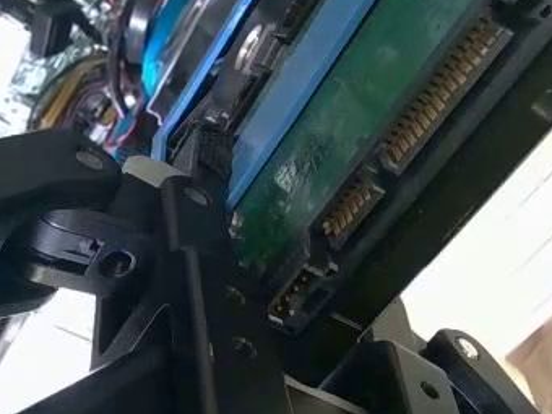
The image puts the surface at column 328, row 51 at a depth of 12.2 cm.
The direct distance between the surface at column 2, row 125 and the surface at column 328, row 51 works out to 30.3 cm.
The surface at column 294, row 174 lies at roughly 11.9 cm from the camera.
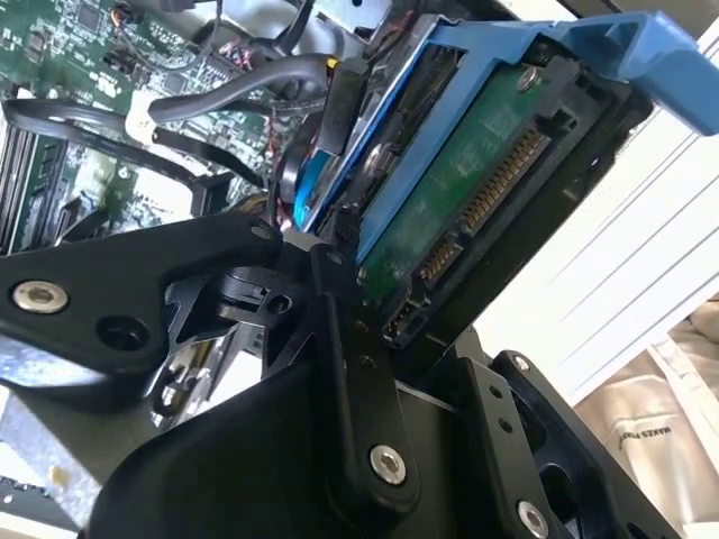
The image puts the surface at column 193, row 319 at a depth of 9.6 cm.
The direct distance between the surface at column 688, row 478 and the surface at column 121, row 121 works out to 61.7 cm.
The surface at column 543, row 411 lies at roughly 10.4 cm from the camera.
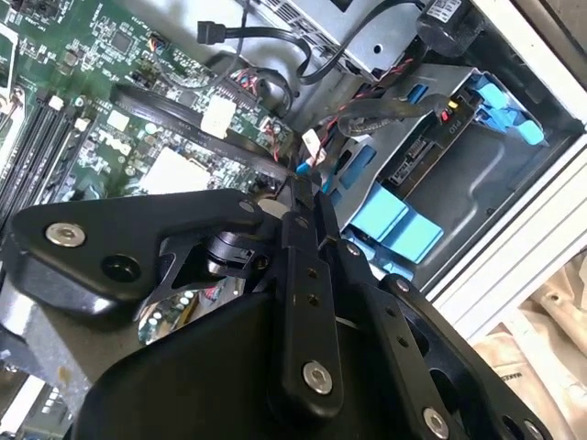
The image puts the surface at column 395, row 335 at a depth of 8.2 cm.
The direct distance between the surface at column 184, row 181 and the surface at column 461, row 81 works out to 22.1 cm.
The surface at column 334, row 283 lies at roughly 11.4 cm from the camera.
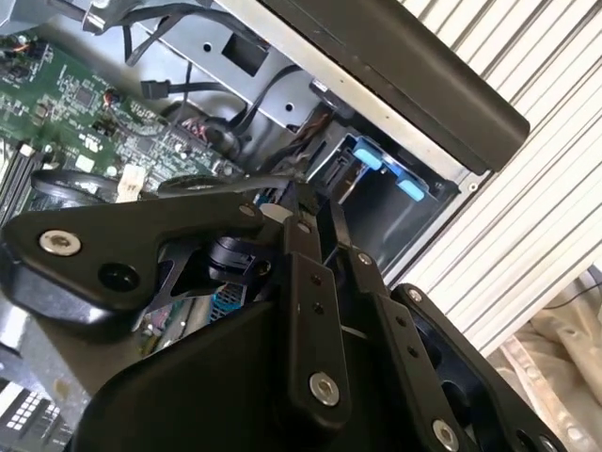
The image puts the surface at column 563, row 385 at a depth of 61.1 cm.
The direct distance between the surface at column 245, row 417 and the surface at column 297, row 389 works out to 1.0 cm.
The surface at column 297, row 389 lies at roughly 6.1 cm from the camera.
